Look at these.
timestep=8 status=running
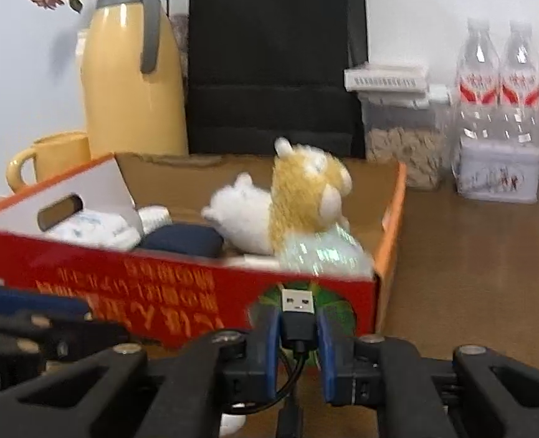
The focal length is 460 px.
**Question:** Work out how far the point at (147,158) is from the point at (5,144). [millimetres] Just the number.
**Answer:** 816

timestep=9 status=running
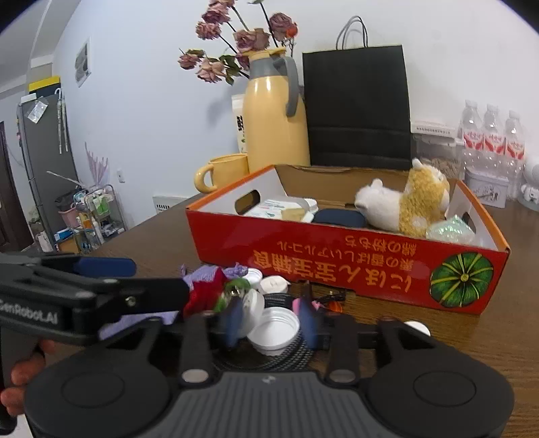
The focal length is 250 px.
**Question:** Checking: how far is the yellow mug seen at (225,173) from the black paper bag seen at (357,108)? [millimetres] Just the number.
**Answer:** 337

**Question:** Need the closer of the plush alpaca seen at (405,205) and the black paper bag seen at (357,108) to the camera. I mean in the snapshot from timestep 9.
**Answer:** plush alpaca

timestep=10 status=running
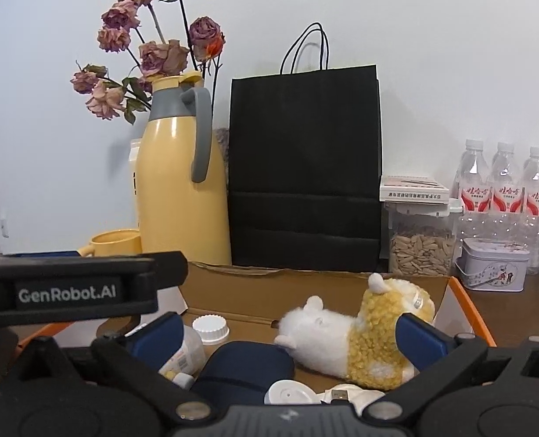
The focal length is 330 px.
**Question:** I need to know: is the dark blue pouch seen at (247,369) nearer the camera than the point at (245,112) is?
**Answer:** yes

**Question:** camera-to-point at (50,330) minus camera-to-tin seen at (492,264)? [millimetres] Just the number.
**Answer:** -181

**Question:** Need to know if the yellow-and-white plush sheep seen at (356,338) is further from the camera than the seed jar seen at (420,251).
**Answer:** no

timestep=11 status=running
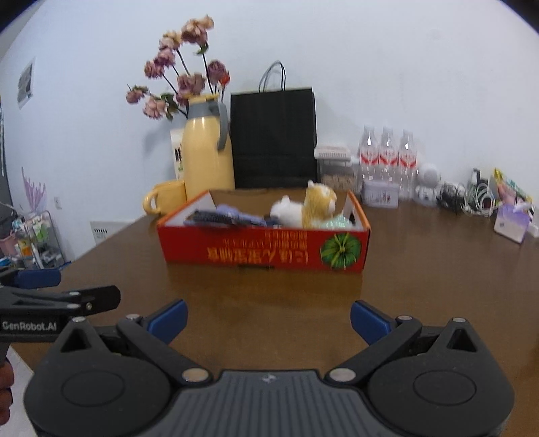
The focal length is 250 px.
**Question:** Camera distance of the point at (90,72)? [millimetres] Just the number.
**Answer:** 787

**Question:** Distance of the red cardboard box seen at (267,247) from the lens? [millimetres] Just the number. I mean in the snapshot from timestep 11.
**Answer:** 359

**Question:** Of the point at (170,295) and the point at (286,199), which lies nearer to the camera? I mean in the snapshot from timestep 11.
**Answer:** point at (170,295)

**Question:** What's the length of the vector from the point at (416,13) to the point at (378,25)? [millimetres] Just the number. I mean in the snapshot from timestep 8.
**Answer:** 60

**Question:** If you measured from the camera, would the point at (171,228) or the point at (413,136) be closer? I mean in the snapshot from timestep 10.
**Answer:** point at (171,228)

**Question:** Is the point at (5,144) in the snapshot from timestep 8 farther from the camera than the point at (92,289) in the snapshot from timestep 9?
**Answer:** yes

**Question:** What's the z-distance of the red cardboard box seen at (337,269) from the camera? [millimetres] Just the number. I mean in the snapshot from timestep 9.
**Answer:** 216

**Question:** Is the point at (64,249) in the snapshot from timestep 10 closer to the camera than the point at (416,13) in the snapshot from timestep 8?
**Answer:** no

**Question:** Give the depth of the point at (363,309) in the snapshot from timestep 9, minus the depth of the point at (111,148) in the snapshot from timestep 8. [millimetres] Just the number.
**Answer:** -373

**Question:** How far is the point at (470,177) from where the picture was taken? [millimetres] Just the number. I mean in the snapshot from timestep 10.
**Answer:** 467

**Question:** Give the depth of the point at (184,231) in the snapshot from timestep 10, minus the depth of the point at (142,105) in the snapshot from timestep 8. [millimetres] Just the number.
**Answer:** -121

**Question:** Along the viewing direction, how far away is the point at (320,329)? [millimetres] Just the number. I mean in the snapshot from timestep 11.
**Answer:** 261

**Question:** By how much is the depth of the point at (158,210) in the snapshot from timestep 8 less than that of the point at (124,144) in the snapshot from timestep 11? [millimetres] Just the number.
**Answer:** 438

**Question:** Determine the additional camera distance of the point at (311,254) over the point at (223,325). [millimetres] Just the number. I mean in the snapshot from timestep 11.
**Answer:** 79

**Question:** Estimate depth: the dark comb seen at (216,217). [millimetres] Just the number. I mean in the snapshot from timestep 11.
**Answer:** 336

